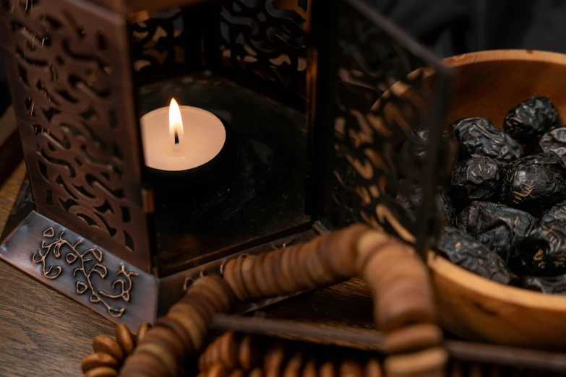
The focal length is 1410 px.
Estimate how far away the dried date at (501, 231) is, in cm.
50.8
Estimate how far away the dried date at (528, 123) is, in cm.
54.4
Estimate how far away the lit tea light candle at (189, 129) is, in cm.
55.0
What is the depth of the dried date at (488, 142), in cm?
53.7
